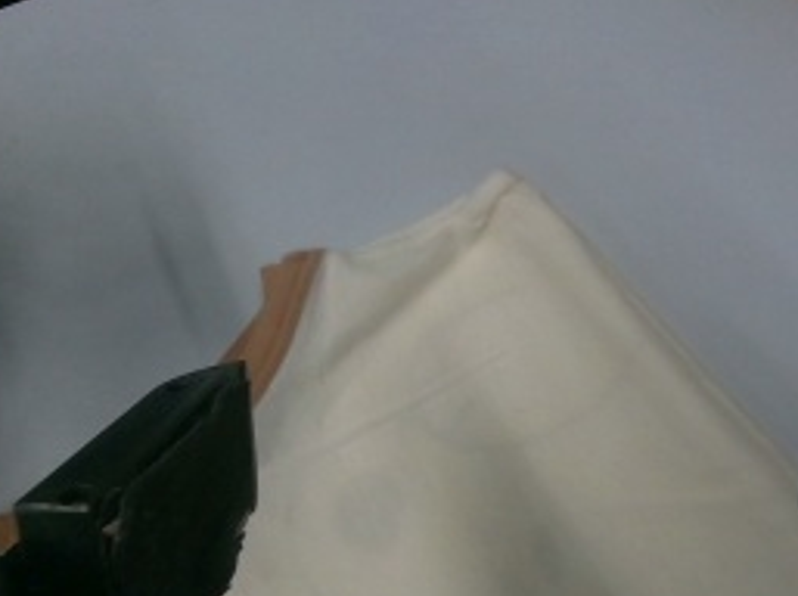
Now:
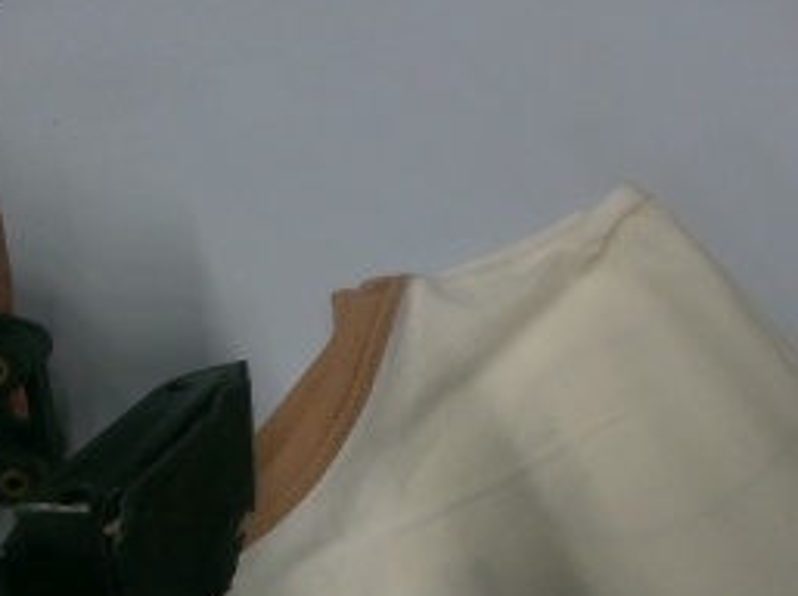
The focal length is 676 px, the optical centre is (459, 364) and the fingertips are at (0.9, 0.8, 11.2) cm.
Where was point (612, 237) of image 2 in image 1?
[493, 213]
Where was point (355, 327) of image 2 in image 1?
[278, 292]
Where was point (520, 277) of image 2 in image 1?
[418, 248]
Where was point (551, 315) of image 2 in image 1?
[443, 276]
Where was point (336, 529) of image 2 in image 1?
[265, 455]
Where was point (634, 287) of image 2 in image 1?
[511, 251]
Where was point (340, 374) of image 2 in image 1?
[265, 329]
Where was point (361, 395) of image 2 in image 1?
[284, 345]
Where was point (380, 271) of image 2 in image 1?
[297, 246]
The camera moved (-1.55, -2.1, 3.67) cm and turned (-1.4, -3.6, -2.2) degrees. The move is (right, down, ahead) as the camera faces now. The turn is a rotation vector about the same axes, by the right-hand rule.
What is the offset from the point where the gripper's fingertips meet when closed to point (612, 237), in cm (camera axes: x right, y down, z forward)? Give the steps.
Match in image 1: (493, 213)
Lens distortion: small
Without the rotation = (493, 213) rotated by (1.4, 3.6, 2.2) degrees = (542, 197)
Disparity in x = 542 - 612 = -70 px
Pixels from centre = 542 - 459 = 83 px
Depth = (focal length × move right - pixels from centre × move ahead) / disparity = (676 × (-1.55) - 83 × 3.67) / (-70) = (-1047.8 - 304.61) / (-70) = -1352.41 / (-70) = 19.3 cm
Right of the camera = (x - centre x) × depth / focal length = (612 - 459) × 19.3 / 676 = 4.4 cm
Down from the camera = (y - centre y) × depth / focal length = (237 - 364) × 19.3 / 676 = -3.6 cm
Offset = (right, down, depth) - fingertips = (4.4, -3.6, 19.3) - (0.9, 0.8, 11.2) = (3.5, -4.4, 8.1) cm
Between the fingers? no
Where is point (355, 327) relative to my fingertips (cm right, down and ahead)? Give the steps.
Match in image 1: (278, 292)
Lens distortion: small
Without the rotation = (278, 292) rotated by (1.4, 3.6, 2.2) degrees = (326, 270)
Disparity in y = 270 - 327 = -57 px
Pixels from centre = 270 - 364 = -94 px
Depth = (focal length × move down - pixels from centre × move ahead) / disparity = (676 × (-2.1) - (-94) × 3.67) / (-57) = (-1419.6 - (-344.98)) / (-57) = -1074.62 / (-57) = 18.9 cm
Right of the camera = (x - centre x) × depth / focal length = (355 - 459) × 18.9 / 676 = -2.9 cm
Down from the camera = (y - centre y) × depth / focal length = (327 - 364) × 18.9 / 676 = -1.0 cm
Offset = (right, down, depth) - fingertips = (-2.9, -1.0, 18.9) - (0.9, 0.8, 11.2) = (-3.8, -1.8, 7.7) cm
Between the fingers? no
